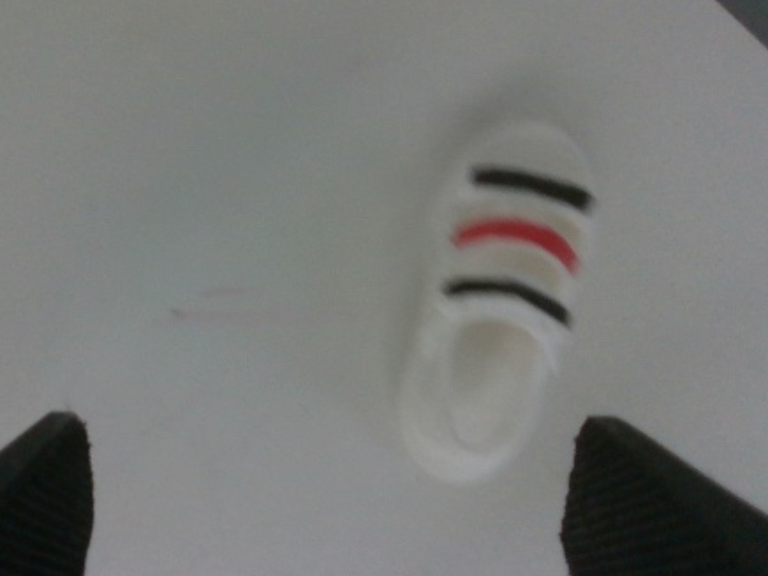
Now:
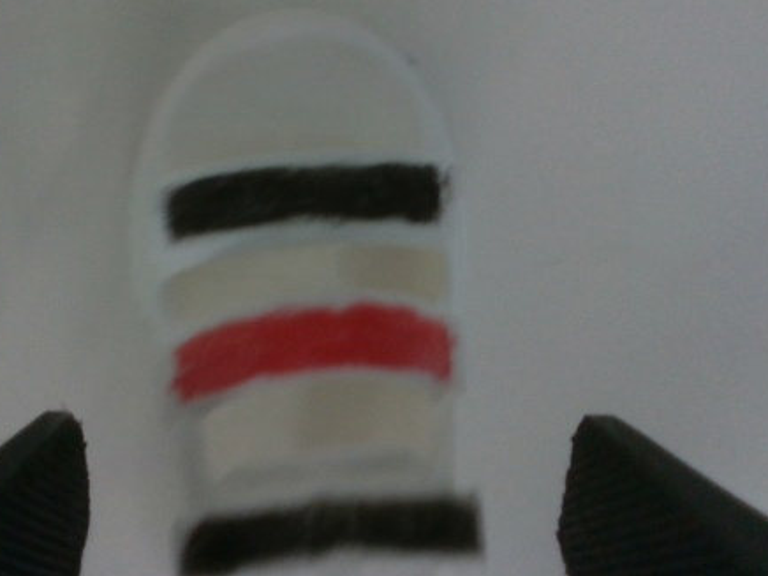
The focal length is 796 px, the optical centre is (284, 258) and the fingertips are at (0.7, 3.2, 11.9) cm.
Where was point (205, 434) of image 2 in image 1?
[461, 261]
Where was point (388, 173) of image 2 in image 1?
[568, 187]
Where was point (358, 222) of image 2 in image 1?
[553, 199]
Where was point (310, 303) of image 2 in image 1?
[526, 220]
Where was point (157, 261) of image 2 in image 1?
[459, 193]
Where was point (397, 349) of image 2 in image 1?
[556, 251]
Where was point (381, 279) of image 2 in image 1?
[557, 222]
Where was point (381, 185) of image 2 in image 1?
[565, 190]
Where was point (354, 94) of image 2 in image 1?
[560, 156]
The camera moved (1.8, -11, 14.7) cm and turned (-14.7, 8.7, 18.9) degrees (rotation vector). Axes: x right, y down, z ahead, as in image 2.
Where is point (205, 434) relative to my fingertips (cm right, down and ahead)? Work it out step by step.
In image 1: (461, 261)
Lens distortion: small
Corrected for the turn = (461, 261) rotated by (14.7, -8.7, -18.9) degrees = (301, 18)
Shift in y = 18 - 434 = -416 px
Pixels from centre = 18 - 258 = -240 px
Depth = (focal length * move down - pixels from centre * move ahead) / shift = (796 * (-11) - (-240) * 14.7) / (-416) = (-8756 - (-3528)) / (-416) = -5228 / (-416) = 12.6 cm
Right of the camera = (x - centre x) * depth / focal length = (205 - 284) * 12.6 / 796 = -1.3 cm
Down from the camera = (y - centre y) * depth / focal length = (434 - 258) * 12.6 / 796 = 2.8 cm
Offset = (right, down, depth) - fingertips = (-1.3, 2.8, 12.6) - (0.7, 3.2, 11.9) = (-2.0, -0.4, 0.7) cm
Between the fingers? maybe
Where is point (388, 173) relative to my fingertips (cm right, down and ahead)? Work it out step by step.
In image 1: (568, 187)
Lens distortion: small
Corrected for the turn = (568, 187) rotated by (14.7, -8.7, -18.9) degrees = (381, -92)
Shift in y = -92 - 173 = -265 px
Pixels from centre = -92 - 258 = -350 px
Depth = (focal length * move down - pixels from centre * move ahead) / shift = (796 * (-11) - (-350) * 14.7) / (-265) = (-8756 - (-5145)) / (-265) = -3611 / (-265) = 13.6 cm
Right of the camera = (x - centre x) * depth / focal length = (388 - 284) * 13.6 / 796 = 1.8 cm
Down from the camera = (y - centre y) * depth / focal length = (173 - 258) * 13.6 / 796 = -1.5 cm
Offset = (right, down, depth) - fingertips = (1.8, -1.5, 13.6) - (0.7, 3.2, 11.9) = (1.1, -4.7, 1.7) cm
Between the fingers? no
